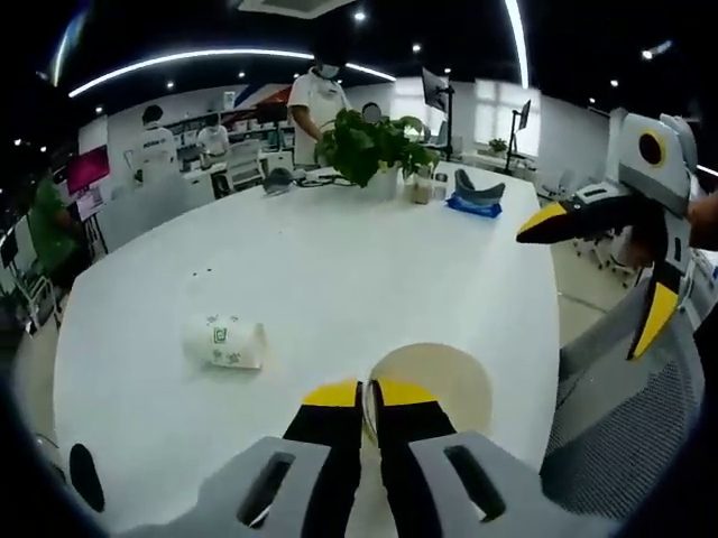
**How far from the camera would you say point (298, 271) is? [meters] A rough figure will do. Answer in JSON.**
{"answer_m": 0.41}

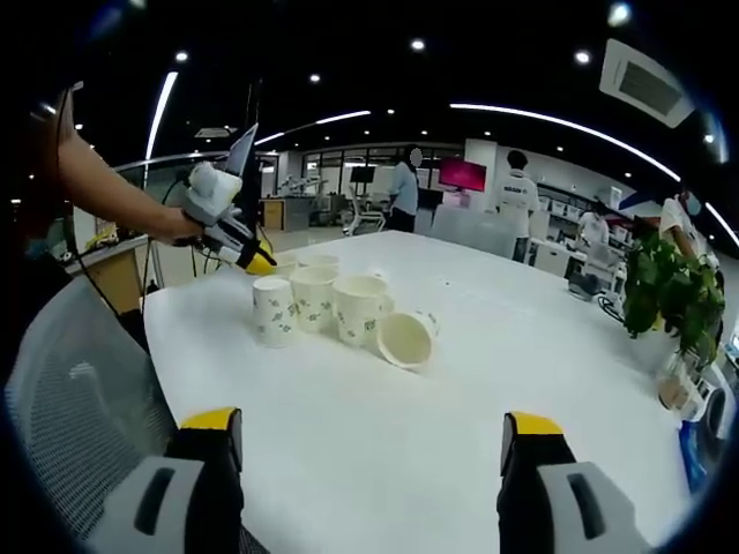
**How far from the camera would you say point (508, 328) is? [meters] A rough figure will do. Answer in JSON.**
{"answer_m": 0.42}

